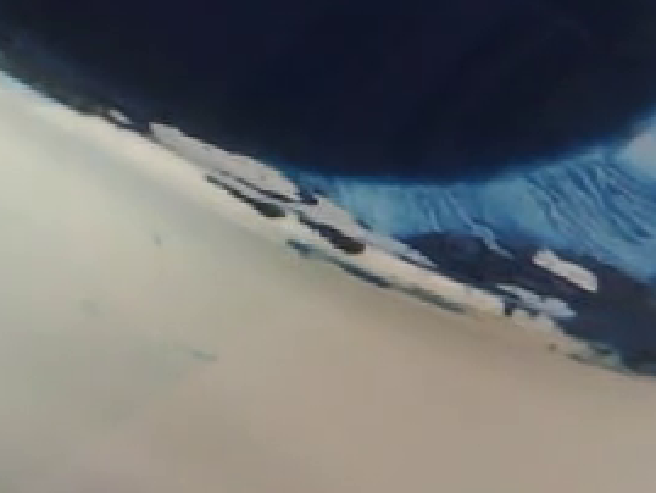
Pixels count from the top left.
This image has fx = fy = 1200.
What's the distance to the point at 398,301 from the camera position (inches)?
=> Approx. 7.2 in.
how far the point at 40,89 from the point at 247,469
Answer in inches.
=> Approx. 2.4 in.
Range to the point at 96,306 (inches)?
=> Approx. 6.1 in.
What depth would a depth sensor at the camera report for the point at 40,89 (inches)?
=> Approx. 6.5 in.
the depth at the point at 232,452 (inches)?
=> Approx. 6.0 in.
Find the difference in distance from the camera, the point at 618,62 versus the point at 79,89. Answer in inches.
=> Approx. 2.4 in.
